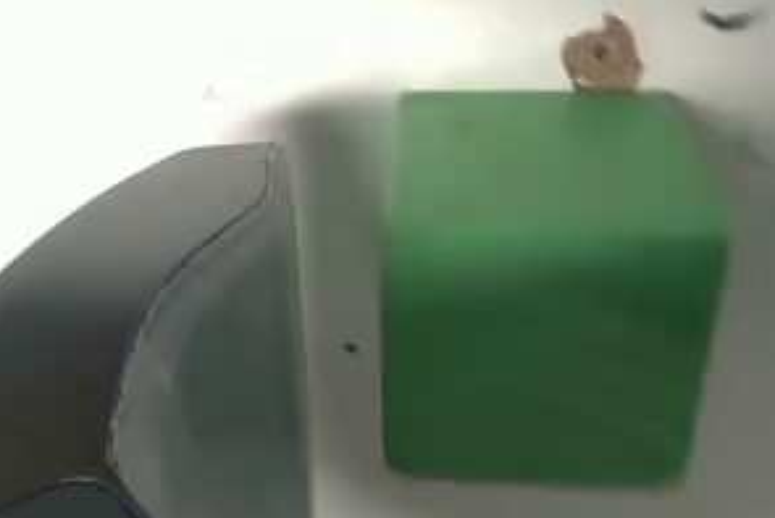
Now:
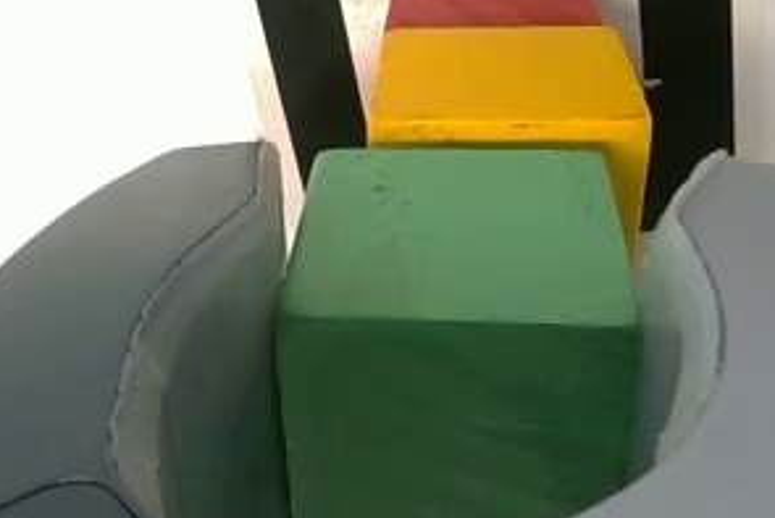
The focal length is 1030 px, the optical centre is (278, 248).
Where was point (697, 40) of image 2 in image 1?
out of view
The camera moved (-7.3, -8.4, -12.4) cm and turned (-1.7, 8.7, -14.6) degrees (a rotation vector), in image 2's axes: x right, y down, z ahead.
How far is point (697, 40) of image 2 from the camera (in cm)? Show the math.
Same point in image 1: out of view, so can't triangulate
Estimated depth ~ 21.5 cm
